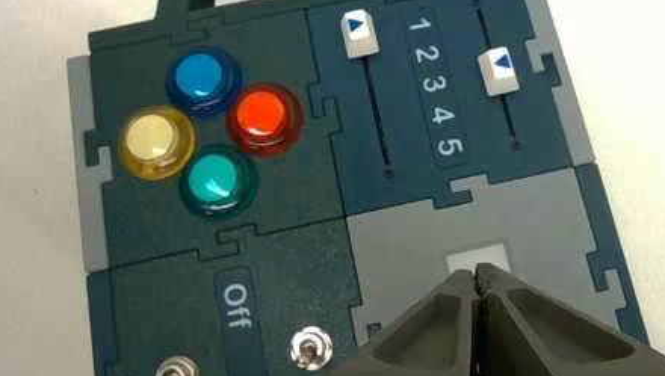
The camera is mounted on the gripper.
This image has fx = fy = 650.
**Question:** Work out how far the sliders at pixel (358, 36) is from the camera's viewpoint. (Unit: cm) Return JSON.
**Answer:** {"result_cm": 27.7}

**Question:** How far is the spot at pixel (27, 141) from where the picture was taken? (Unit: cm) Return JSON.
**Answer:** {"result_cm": 40.3}

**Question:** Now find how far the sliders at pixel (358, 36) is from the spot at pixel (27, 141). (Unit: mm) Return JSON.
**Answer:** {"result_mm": 227}

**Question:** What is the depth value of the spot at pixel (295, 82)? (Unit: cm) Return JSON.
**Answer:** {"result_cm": 29.2}

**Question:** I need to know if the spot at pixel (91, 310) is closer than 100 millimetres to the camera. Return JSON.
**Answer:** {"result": false}

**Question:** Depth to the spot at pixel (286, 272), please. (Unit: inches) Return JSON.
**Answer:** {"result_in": 10.7}

